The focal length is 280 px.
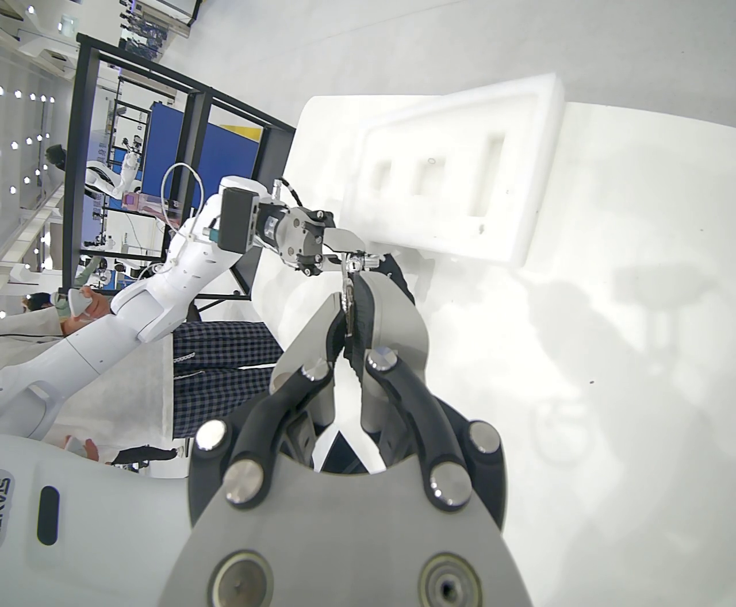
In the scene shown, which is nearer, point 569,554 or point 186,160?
point 569,554

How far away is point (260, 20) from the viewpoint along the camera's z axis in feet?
7.254

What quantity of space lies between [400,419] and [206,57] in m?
4.788

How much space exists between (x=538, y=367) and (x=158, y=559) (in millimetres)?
538

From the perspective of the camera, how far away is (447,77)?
101.1 centimetres

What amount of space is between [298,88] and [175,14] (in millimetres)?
4034

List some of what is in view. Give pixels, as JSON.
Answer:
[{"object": "small metal key", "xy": [347, 297]}]

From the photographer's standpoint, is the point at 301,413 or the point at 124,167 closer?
the point at 301,413

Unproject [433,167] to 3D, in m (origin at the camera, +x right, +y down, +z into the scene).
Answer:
(0.109, -0.186, 0.393)

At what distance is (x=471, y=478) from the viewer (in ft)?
0.202

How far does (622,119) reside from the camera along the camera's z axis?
0.255m

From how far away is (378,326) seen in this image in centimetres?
10.1

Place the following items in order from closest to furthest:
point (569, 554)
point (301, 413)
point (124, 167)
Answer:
point (301, 413) < point (569, 554) < point (124, 167)

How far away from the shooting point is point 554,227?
0.302 m

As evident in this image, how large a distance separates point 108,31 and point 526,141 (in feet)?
19.310

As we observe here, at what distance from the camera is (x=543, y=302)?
0.307 metres

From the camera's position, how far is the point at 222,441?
0.068 metres

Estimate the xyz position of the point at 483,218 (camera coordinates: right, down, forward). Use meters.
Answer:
(0.155, -0.096, 0.334)
